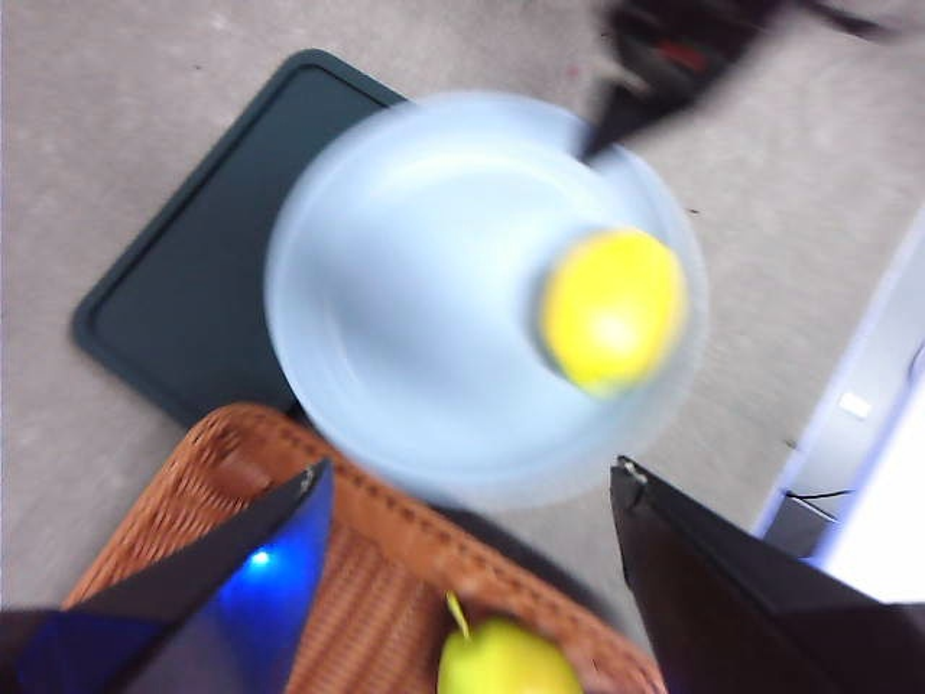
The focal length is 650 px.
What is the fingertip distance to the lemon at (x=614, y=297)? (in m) 0.164 m.
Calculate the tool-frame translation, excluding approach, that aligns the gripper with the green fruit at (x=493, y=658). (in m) Right: 0.010 m and down: 0.177 m.
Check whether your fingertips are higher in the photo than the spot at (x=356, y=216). No.
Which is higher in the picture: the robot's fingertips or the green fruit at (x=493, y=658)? The robot's fingertips.
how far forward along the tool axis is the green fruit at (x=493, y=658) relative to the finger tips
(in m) 0.128 m.
